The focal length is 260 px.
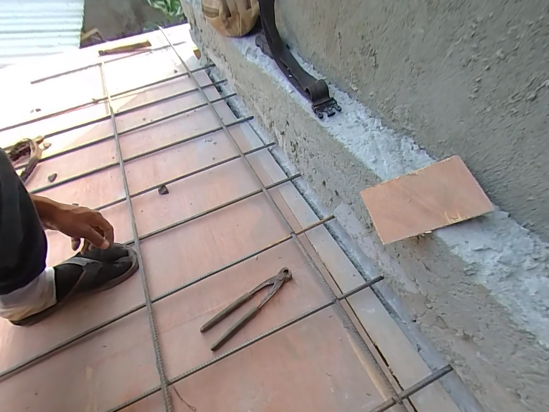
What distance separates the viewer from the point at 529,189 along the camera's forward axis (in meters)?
0.302

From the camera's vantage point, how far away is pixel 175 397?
46.0 centimetres

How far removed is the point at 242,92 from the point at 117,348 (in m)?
0.745

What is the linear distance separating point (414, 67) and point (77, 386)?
30.93 inches

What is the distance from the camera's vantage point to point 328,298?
0.528 metres

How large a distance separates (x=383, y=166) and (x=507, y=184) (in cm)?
14.4

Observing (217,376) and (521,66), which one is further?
(217,376)

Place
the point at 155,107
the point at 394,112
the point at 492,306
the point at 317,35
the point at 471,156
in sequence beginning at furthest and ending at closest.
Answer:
the point at 155,107 → the point at 317,35 → the point at 394,112 → the point at 471,156 → the point at 492,306

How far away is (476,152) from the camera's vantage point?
1.105 feet

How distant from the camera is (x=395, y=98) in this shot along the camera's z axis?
41.7cm

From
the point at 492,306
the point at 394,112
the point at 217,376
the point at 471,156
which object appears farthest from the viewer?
the point at 217,376

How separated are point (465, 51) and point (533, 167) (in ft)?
0.485

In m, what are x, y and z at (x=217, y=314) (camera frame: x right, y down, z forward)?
(-0.122, 0.231, 0.549)

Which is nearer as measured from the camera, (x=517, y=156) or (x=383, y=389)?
(x=517, y=156)

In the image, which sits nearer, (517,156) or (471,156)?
(517,156)

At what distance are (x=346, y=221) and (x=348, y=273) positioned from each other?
11.6 centimetres

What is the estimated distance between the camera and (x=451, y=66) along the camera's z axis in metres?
0.321

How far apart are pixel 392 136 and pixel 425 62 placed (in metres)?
0.112

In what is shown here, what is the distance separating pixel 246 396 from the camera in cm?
46.3

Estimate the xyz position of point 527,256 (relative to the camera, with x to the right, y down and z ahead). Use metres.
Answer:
(0.290, 0.059, 0.305)

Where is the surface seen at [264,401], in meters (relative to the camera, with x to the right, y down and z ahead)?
(-0.019, 0.349, 0.458)

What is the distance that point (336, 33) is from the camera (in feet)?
1.539

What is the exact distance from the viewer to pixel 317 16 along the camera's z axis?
485 millimetres
